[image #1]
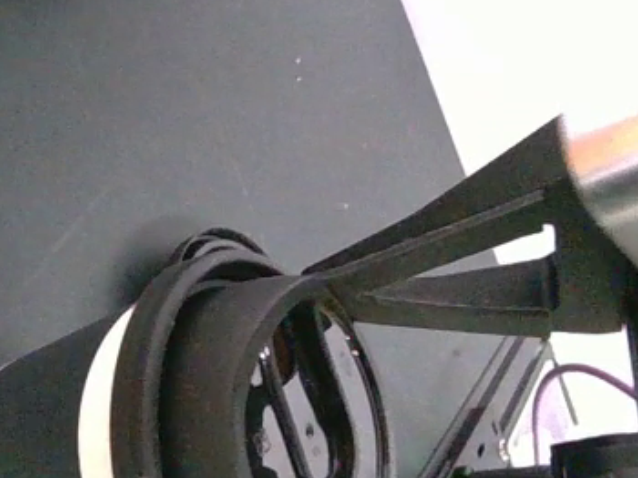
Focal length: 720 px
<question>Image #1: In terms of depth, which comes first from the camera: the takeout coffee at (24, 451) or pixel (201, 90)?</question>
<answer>the takeout coffee at (24, 451)</answer>
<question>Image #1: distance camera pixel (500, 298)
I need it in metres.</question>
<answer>0.177m</answer>
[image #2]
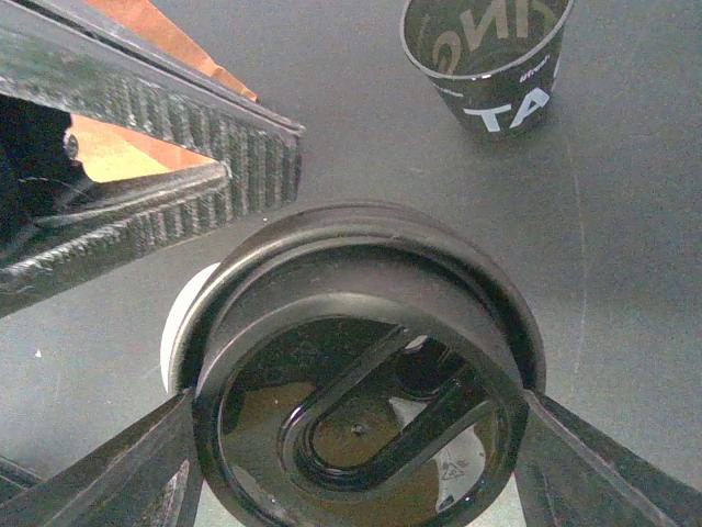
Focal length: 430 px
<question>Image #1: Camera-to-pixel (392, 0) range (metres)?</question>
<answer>0.617m</answer>
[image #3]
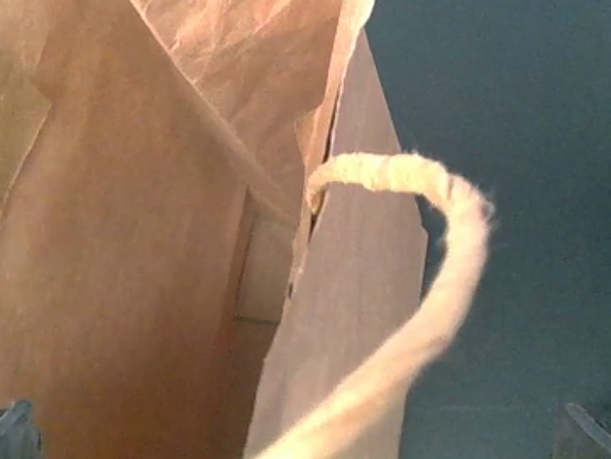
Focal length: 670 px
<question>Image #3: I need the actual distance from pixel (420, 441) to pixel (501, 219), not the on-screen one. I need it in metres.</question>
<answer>0.151m</answer>
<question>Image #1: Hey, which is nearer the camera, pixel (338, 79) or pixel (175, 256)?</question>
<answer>pixel (175, 256)</answer>
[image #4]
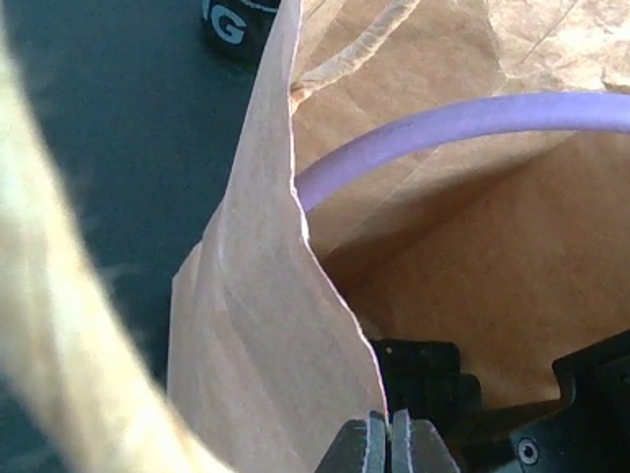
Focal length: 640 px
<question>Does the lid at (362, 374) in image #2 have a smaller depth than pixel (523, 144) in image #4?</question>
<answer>yes</answer>
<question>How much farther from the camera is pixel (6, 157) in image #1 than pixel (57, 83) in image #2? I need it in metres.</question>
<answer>0.181m</answer>
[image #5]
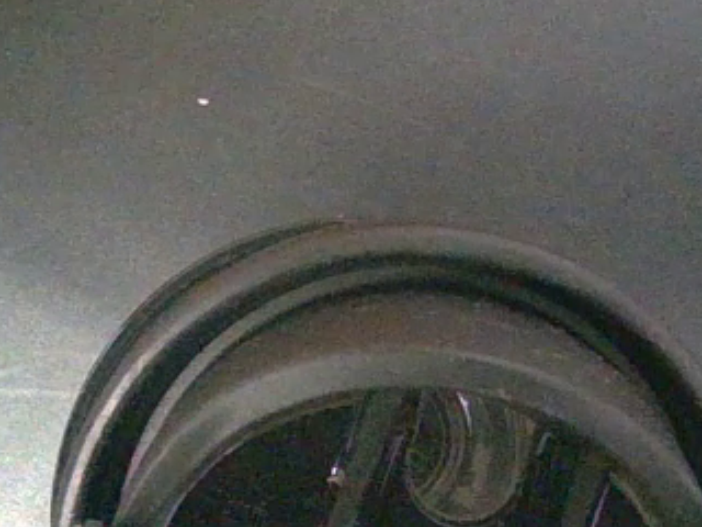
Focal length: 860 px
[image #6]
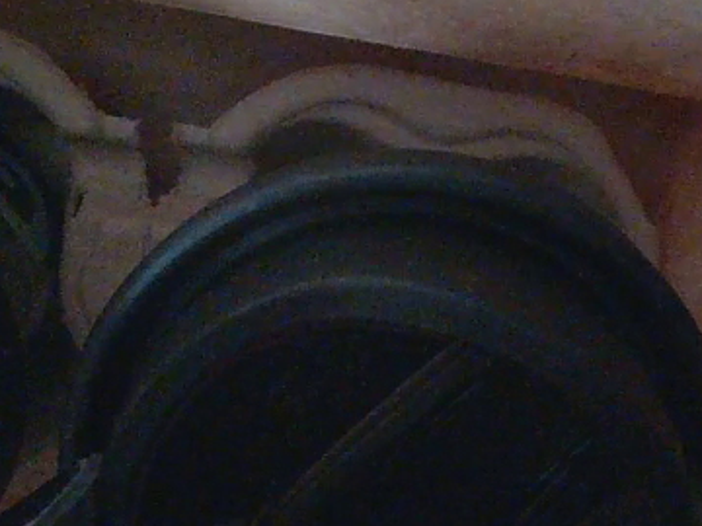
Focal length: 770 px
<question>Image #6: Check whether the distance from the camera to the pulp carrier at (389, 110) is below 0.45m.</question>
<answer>yes</answer>
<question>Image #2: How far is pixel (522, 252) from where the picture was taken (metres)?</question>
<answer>0.273m</answer>
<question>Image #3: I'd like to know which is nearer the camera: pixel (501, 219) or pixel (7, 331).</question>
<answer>pixel (7, 331)</answer>
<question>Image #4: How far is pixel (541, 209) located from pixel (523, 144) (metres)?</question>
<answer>0.036m</answer>
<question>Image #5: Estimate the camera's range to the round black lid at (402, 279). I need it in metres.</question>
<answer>0.098m</answer>
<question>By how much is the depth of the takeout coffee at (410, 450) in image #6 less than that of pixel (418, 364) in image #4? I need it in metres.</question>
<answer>0.220m</answer>
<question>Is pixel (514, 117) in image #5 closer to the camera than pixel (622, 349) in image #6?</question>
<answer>no</answer>
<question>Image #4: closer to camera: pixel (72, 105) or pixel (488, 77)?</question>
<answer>pixel (488, 77)</answer>
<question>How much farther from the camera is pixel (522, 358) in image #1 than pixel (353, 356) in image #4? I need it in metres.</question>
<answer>0.518m</answer>
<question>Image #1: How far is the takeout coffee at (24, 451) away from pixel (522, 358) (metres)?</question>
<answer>0.549m</answer>
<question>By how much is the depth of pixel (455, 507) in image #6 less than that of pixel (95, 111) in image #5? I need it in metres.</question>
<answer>0.140m</answer>
